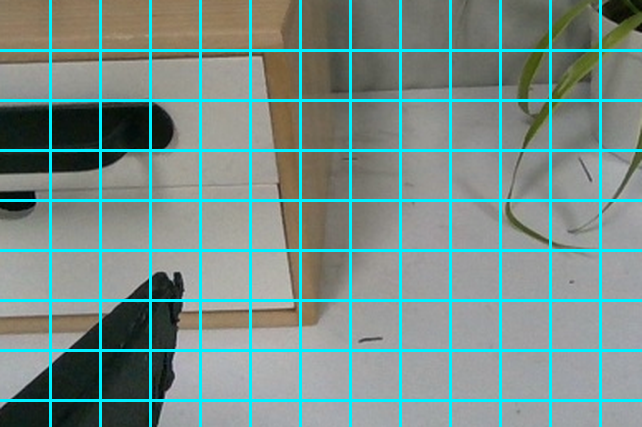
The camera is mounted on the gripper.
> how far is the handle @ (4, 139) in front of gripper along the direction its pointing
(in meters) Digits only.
0.206
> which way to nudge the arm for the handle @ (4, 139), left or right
left
